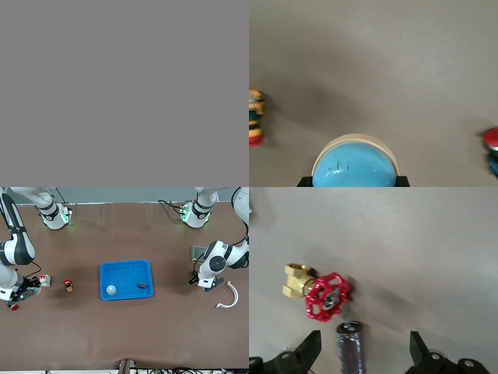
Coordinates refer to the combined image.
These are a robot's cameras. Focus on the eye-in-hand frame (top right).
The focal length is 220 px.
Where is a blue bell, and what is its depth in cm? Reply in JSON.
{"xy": [354, 185], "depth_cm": 13.0}
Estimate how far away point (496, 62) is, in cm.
30.2
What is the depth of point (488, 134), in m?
0.319
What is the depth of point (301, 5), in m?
0.283
